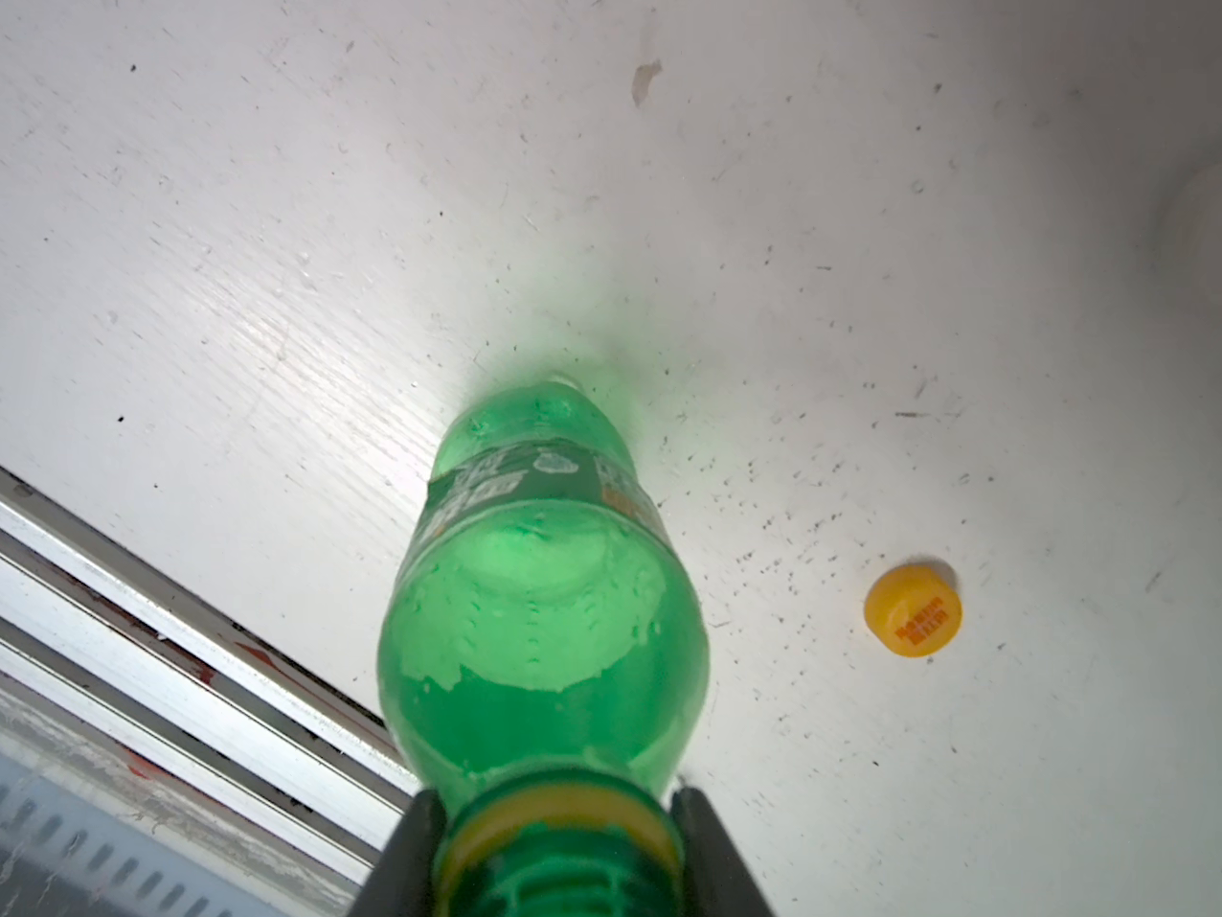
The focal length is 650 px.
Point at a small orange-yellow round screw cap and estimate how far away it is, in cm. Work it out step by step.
Pixel: (911, 609)
Endpoints: (882, 642), (944, 580)
Size in pixels = √((944 − 882)² + (642 − 580)²) = 88 px
True size ≈ 3.0 cm
Depth = focal length × true size ÷ size in pixels = 650 × 3.0 ÷ 88 = 22.2 cm
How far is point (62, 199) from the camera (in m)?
0.18
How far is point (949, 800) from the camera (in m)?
0.27
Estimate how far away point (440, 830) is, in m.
0.09
